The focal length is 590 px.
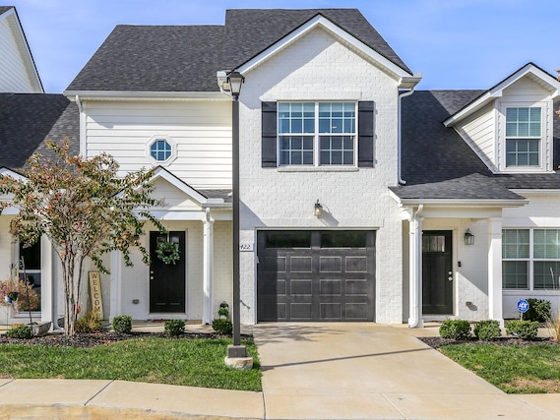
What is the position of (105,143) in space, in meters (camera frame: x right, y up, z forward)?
(-4.42, 1.70, 14.96)

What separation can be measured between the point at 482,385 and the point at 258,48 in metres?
10.5

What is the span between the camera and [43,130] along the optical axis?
16523mm

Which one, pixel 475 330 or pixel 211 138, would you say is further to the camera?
pixel 211 138

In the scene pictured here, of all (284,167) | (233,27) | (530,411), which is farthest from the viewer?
(233,27)

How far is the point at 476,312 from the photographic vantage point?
15.0m

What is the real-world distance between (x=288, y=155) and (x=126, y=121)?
4271 mm

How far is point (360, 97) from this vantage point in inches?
564

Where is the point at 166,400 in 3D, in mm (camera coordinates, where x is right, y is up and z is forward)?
(-1447, -2440, 7543)

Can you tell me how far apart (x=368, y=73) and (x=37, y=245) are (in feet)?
30.3

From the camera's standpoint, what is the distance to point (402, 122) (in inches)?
693

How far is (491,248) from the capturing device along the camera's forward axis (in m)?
13.8

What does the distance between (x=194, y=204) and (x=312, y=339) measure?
4194mm

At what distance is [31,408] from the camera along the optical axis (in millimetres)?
7249

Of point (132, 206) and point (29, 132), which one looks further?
point (29, 132)

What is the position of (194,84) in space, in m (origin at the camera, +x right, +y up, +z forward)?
(-2.21, 3.25, 15.23)

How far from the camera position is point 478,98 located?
1541cm

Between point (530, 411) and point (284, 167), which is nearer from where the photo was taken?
point (530, 411)

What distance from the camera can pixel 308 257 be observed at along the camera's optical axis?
1449 centimetres

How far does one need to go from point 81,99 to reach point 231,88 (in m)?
6.85

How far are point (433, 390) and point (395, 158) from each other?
7.04 meters

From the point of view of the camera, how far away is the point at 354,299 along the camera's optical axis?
47.5 ft

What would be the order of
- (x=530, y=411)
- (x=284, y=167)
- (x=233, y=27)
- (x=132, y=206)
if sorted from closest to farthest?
(x=530, y=411) → (x=132, y=206) → (x=284, y=167) → (x=233, y=27)
